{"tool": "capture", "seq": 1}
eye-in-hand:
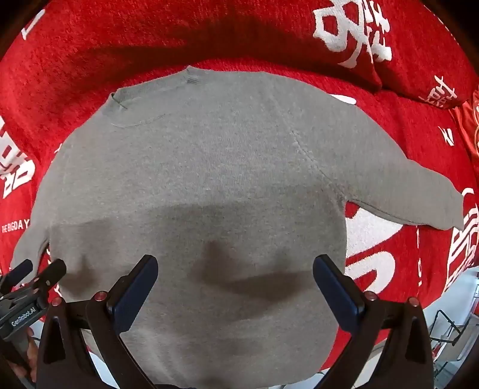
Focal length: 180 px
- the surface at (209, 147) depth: 6.7 inches
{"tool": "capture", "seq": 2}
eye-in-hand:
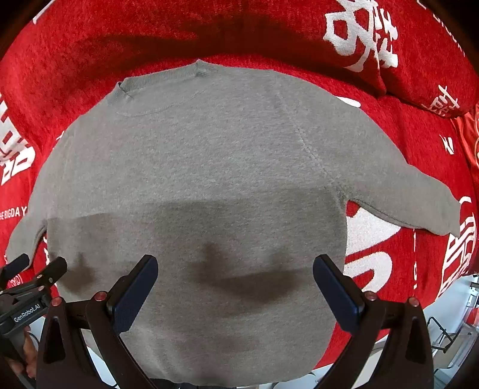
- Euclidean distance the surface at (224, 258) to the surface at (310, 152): 5.1 inches
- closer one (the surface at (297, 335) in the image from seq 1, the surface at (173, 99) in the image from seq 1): the surface at (297, 335) in the image from seq 1
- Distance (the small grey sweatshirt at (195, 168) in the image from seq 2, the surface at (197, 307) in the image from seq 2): 4.8 inches
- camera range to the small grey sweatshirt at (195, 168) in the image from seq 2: 6.2 inches
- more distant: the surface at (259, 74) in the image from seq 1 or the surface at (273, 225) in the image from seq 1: the surface at (259, 74) in the image from seq 1
